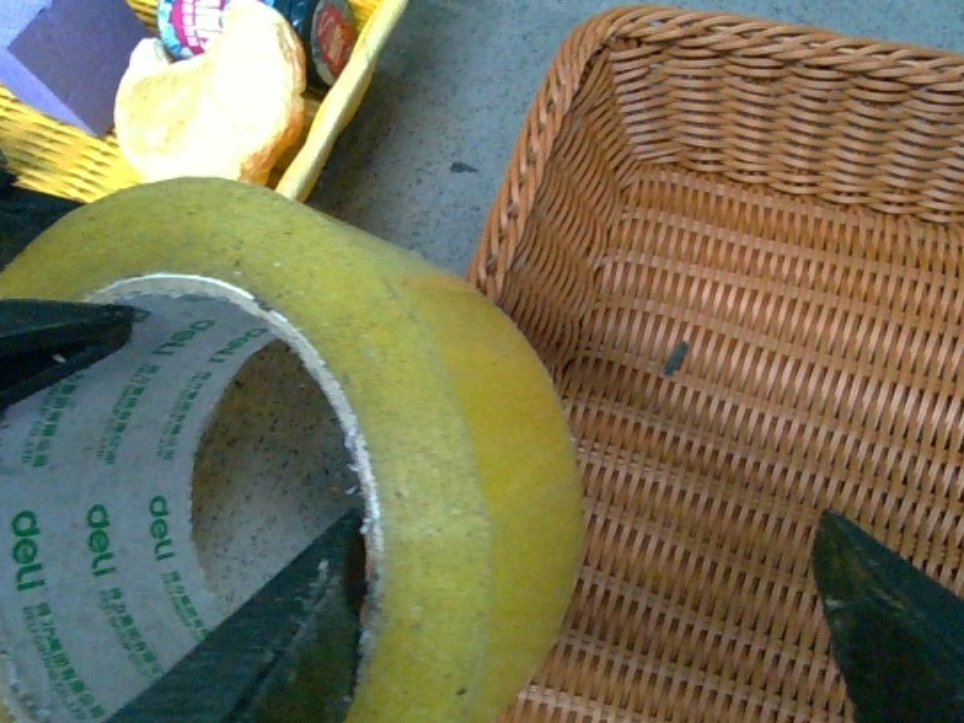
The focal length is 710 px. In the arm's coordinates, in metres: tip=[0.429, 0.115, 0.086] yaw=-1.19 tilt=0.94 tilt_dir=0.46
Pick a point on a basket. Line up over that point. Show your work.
Basket: at (785, 253)
Where the gripper would land: (577, 546)
Error right in the image: about 0.086 m
Error up in the image: about 0.142 m
Image right, in the arm's axes = (cos(yaw), sin(yaw)) = (cos(-1.19), sin(-1.19)) = (0.372, -0.928)
Image up, in the arm's axes = (-sin(yaw), cos(yaw)) = (0.928, 0.372)
Move = error right * image right + error up * image up = 0.086 * (0.372, -0.928) + 0.142 * (0.928, 0.372) = (0.164, -0.027) m
Target = tip + move = (0.429, 0.115) + (0.164, -0.027) = (0.593, 0.088) m
Distance to move = sqrt(0.164^2 + (-0.027)^2) = 0.166 m
Lined up before the move (within 0.02 m)? 0.166 >= 0.02, so no
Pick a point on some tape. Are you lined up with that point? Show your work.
Tape: at (102, 595)
Where the gripper would land: (577, 546)
Error right in the image: about -0.093 m
Error up in the image: about -0.006 m
Image right, in the arm's axes = (cos(yaw), sin(yaw)) = (cos(-1.19), sin(-1.19)) = (0.372, -0.928)
Image up, in the arm's axes = (-sin(yaw), cos(yaw)) = (0.928, 0.372)
Move = error right * image right + error up * image up = -0.093 * (0.372, -0.928) + (-0.006) * (0.928, 0.372) = (-0.040, 0.084) m
Target = tip + move = (0.429, 0.115) + (-0.040, 0.084) = (0.389, 0.199) m
Distance to move = sqrt((-0.040)^2 + 0.084^2) = 0.093 m
Lined up (within 0.02 m)? 0.093 >= 0.02, so no
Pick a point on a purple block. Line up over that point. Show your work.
Purple block: at (39, 13)
Where the gripper would land: (577, 546)
Error right in the image: about -0.227 m
Error up in the image: about 0.238 m
Image right, in the arm's axes = (cos(yaw), sin(yaw)) = (cos(-1.19), sin(-1.19)) = (0.372, -0.928)
Image up, in the arm's axes = (-sin(yaw), cos(yaw)) = (0.928, 0.372)
Move = error right * image right + error up * image up = -0.227 * (0.372, -0.928) + 0.238 * (0.928, 0.372) = (0.136, 0.299) m
Target = tip + move = (0.429, 0.115) + (0.136, 0.299) = (0.565, 0.414) m
Distance to move = sqrt(0.136^2 + 0.299^2) = 0.328 m
Lined up before the move (within 0.02 m)? 0.328 >= 0.02, so no
